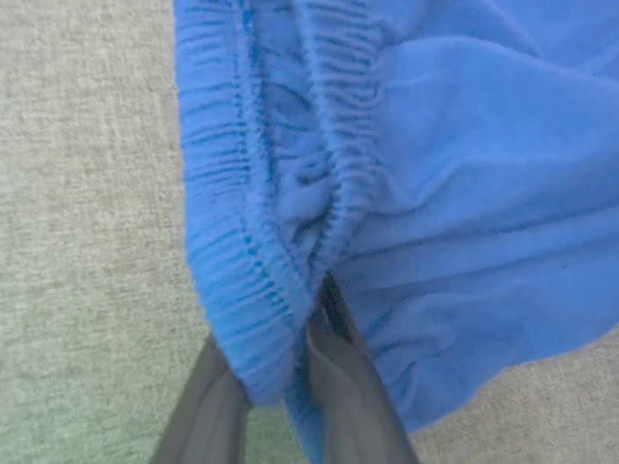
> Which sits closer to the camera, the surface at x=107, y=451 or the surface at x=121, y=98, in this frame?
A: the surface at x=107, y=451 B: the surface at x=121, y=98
A
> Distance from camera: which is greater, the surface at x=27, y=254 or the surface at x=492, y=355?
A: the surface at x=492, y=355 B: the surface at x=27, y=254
A
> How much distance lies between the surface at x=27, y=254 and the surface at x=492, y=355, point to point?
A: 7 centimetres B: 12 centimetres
B
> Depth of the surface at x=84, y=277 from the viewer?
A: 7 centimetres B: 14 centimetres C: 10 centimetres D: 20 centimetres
C
